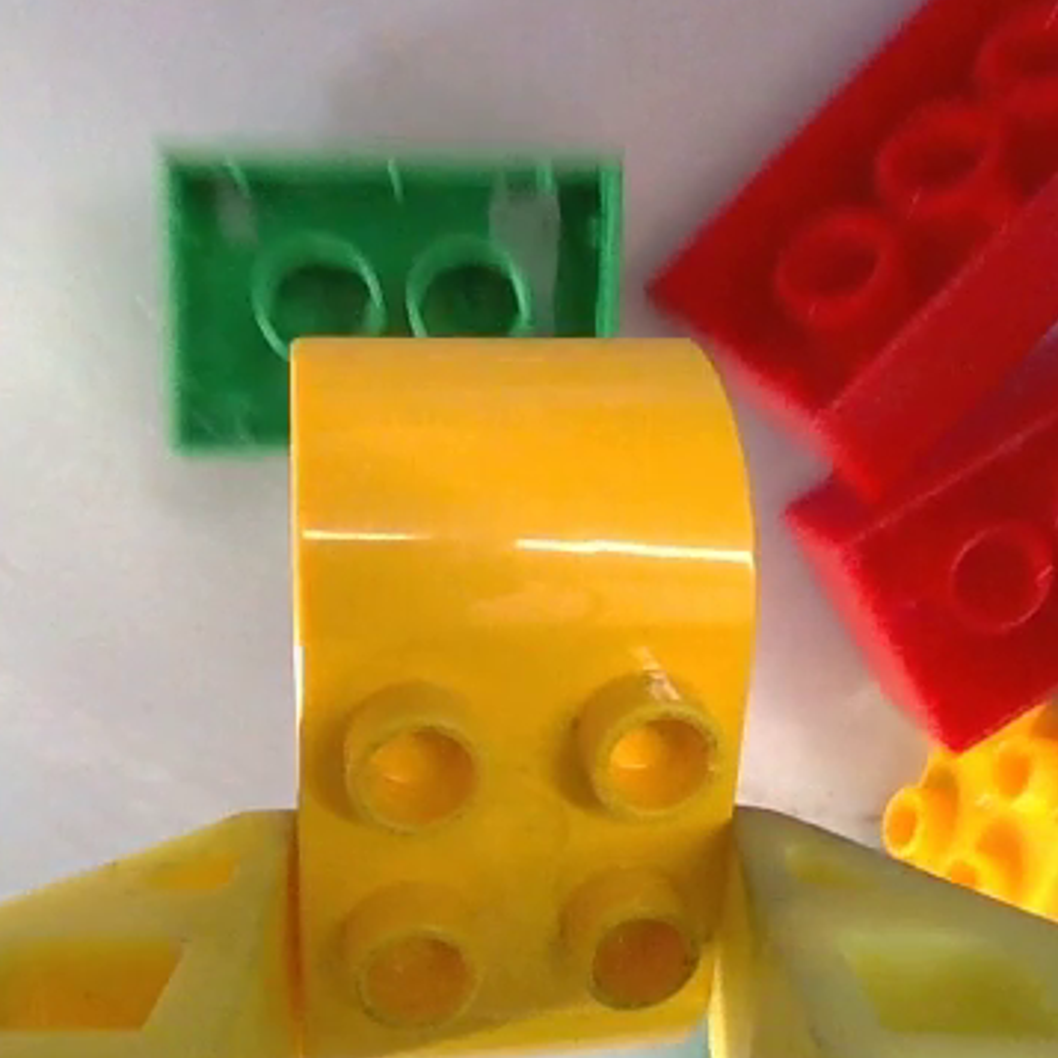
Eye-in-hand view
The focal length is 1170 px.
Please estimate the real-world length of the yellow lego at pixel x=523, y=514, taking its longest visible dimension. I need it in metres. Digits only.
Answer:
0.053
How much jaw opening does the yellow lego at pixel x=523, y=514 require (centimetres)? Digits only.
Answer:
3.1
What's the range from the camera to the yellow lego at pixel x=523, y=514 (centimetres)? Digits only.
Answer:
7.9
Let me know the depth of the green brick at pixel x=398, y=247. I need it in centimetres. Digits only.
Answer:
12.4
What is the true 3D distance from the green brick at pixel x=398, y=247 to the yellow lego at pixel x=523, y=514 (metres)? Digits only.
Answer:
0.053
